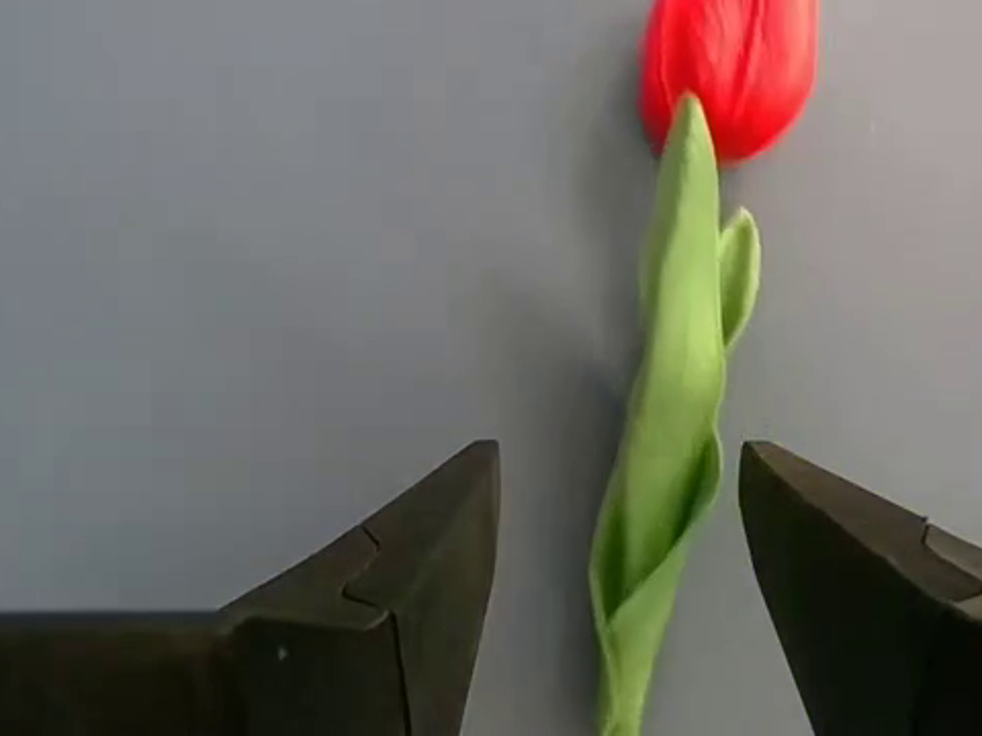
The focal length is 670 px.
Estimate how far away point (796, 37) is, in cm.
13.2
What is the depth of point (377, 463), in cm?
13.0
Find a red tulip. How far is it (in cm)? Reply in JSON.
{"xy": [729, 48], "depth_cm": 13.0}
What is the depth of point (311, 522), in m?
0.12
